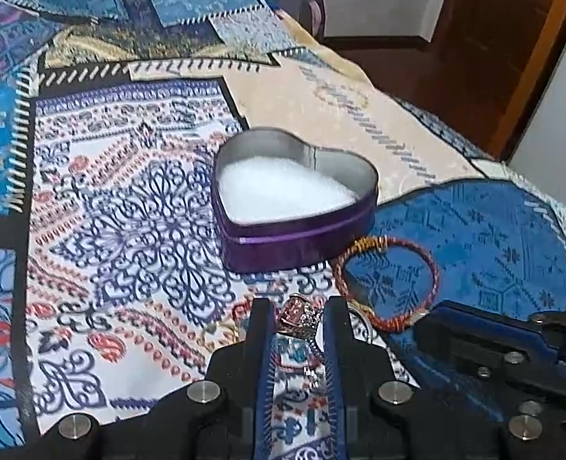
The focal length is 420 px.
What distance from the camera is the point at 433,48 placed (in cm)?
205.8

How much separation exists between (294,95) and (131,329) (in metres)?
0.271

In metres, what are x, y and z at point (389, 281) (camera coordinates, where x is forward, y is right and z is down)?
(0.226, 0.058, 0.029)

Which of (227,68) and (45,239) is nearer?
(45,239)

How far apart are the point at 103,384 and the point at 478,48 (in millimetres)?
2146

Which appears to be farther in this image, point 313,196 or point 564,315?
point 313,196

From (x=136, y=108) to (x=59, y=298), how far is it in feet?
0.633

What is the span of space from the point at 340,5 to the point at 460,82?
73.5cm

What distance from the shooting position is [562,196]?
3.566 feet

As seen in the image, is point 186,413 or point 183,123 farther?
point 183,123

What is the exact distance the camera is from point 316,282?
22.4 cm

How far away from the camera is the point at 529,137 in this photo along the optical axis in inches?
45.23

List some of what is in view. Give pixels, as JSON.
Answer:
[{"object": "pink-stoned ring", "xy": [298, 315]}]

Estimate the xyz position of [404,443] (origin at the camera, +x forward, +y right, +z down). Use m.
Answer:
(0.069, 0.022, 0.040)

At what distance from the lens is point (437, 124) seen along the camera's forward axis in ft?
1.297

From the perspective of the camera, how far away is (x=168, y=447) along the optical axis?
0.065 metres

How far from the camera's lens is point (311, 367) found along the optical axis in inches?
7.48

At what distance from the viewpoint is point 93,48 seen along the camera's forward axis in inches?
13.53
